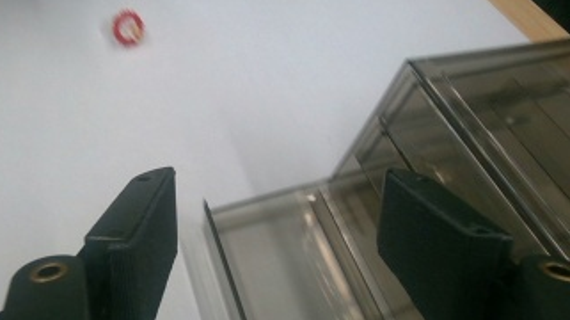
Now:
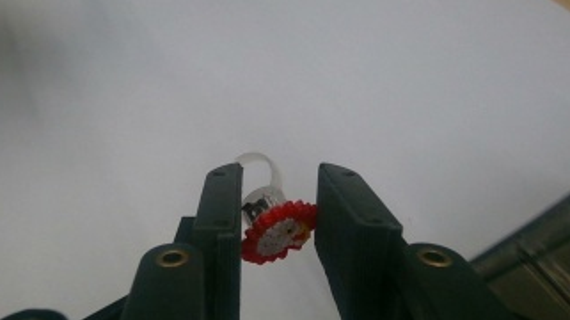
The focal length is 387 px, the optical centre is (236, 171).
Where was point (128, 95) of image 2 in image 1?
[118, 6]
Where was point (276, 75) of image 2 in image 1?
[247, 16]
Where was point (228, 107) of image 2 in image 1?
[200, 31]
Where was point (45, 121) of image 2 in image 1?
[43, 12]
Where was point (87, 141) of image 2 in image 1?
[76, 33]
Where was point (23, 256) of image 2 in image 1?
[3, 103]
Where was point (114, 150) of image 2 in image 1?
[97, 43]
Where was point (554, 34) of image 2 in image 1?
[489, 33]
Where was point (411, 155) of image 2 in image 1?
[342, 93]
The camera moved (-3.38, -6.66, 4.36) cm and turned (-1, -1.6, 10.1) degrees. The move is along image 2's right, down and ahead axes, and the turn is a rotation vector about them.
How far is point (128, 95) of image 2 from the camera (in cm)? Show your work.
Match in image 1: (118, 6)
Lens distortion: small
Without the rotation = (118, 6) rotated by (1, 1.6, -10.1) degrees = (101, 22)
Shift in y = 22 - 95 = -73 px
Pixels from centre = 22 - 171 = -149 px
Depth = (focal length × move down - pixels from centre × move ahead) / shift = (387 × (-6.66) - (-149) × 4.36) / (-73) = (-2577.42 - (-649.64)) / (-73) = -1927.78 / (-73) = 26.4 cm
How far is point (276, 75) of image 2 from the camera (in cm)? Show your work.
Match in image 1: (247, 16)
Lens distortion: small
Without the rotation = (247, 16) rotated by (1, 1.6, -10.1) degrees = (230, 8)
Shift in y = 8 - 75 = -67 px
Pixels from centre = 8 - 171 = -163 px
Depth = (focal length × move down - pixels from centre × move ahead) / shift = (387 × (-6.66) - (-163) × 4.36) / (-67) = (-2577.42 - (-710.68)) / (-67) = -1866.74 / (-67) = 27.9 cm
